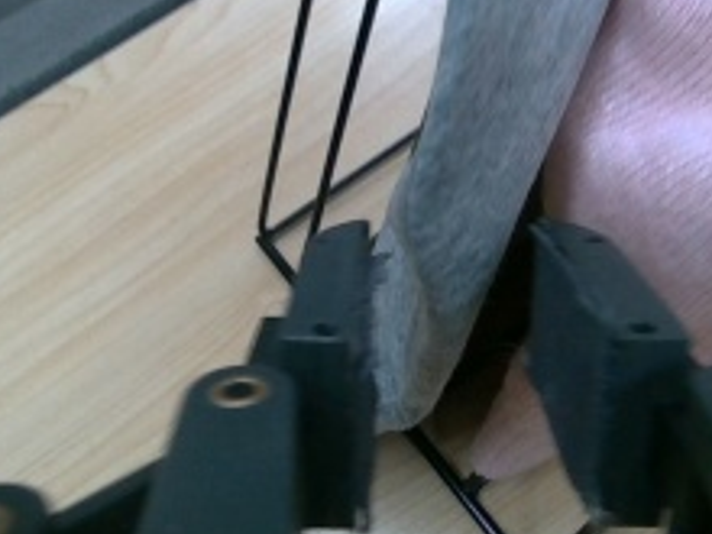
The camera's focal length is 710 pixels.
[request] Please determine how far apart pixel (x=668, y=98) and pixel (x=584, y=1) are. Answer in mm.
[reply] About 19 millimeters, straight-line.
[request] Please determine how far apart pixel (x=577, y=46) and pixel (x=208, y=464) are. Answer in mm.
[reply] About 74 millimeters, straight-line.
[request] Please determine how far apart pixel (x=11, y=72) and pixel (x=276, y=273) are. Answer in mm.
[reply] About 1198 millimeters, straight-line.
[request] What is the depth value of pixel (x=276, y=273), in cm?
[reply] It's about 27.3 centimeters away.
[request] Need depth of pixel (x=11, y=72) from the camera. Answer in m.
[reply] Roughly 1.259 meters.
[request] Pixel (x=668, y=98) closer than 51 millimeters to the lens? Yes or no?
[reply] no
